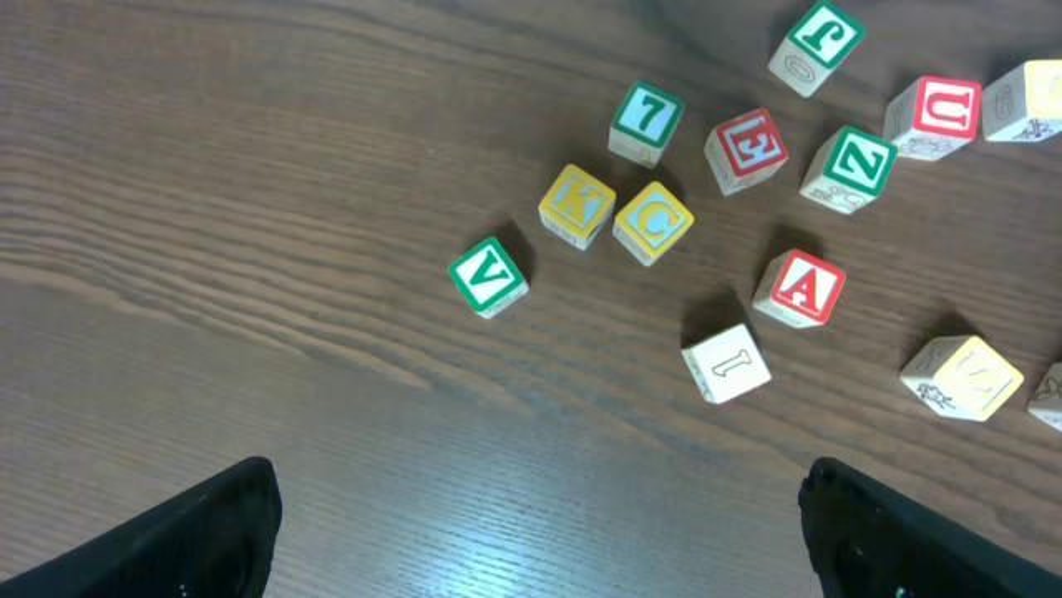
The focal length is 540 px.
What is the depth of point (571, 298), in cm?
30.1
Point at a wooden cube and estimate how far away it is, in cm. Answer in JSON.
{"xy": [747, 151], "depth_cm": 27.3}
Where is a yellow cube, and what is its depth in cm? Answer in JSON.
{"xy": [654, 221], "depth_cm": 27.2}
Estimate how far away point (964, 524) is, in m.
0.271
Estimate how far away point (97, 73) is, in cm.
34.4
